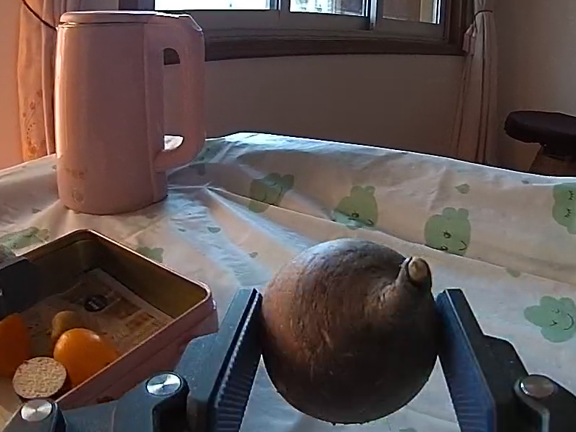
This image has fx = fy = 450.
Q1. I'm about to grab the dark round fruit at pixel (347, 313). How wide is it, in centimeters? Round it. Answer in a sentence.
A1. The dark round fruit at pixel (347, 313) measures 4 centimeters across.

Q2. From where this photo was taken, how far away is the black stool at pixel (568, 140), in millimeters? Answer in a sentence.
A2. The distance from the camera to the black stool at pixel (568, 140) is 1795 millimeters.

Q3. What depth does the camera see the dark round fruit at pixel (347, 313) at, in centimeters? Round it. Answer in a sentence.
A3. The range from the camera to the dark round fruit at pixel (347, 313) is 10 centimeters.

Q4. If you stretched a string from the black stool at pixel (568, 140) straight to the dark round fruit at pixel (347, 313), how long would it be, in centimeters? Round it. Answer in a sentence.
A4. A string stretched from the black stool at pixel (568, 140) to the dark round fruit at pixel (347, 313) would measure 198 centimeters.

